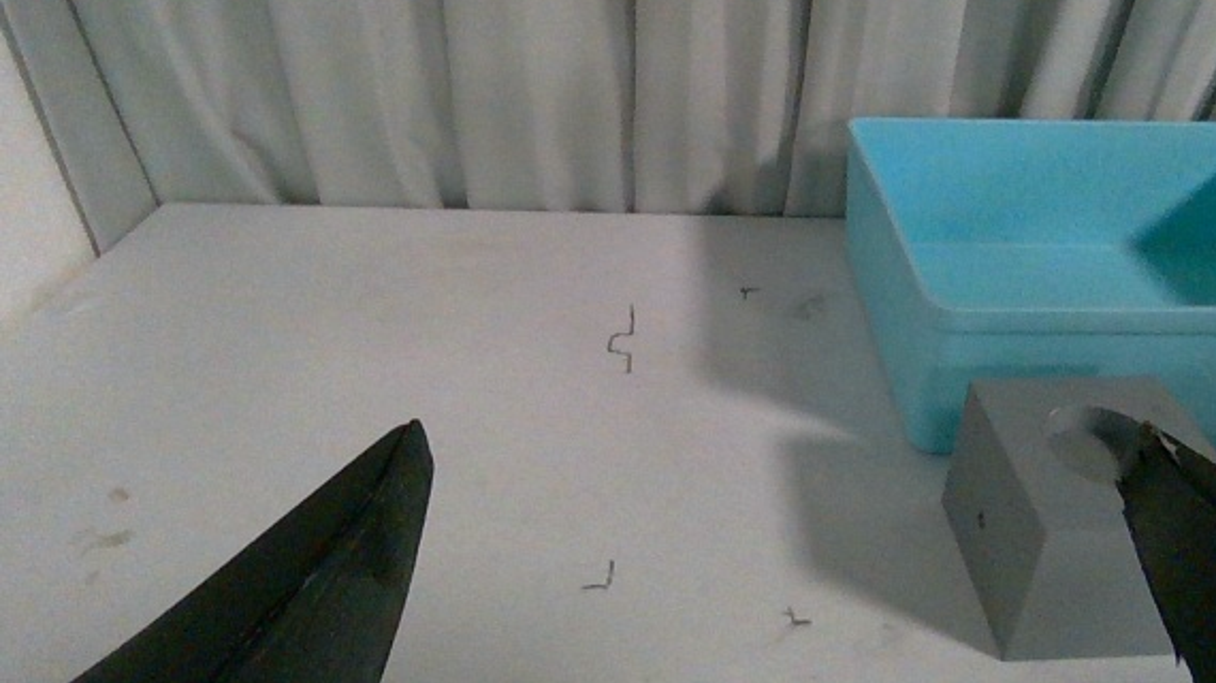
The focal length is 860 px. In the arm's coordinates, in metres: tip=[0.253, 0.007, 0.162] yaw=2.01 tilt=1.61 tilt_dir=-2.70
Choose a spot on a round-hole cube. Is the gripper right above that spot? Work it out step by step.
Round-hole cube: pixel (1037, 553)
Going straight down, the gripper lands: below the picture
Gap right in the picture ≈ 0.134 m
Gap up in the picture ≈ 0.154 m
Picture right, in the arm's axes = (cos(yaw), sin(yaw)) = (cos(2.01), sin(2.01)) = (-0.425, 0.905)
Picture up, in the arm's axes = (-sin(yaw), cos(yaw)) = (-0.905, -0.425)
Move = gap right × picture right + gap up × picture up = 0.134 × (-0.425, 0.905) + 0.154 × (-0.905, -0.425) = (-0.196, 0.056) m
Target = tip + move = (0.253, 0.007) + (-0.196, 0.056) = (0.057, 0.063) m
Distance to move = √((-0.196)² + 0.056²) = 0.204 m
Lined up (within 0.02 m)? 0.204 ≥ 0.02, so no
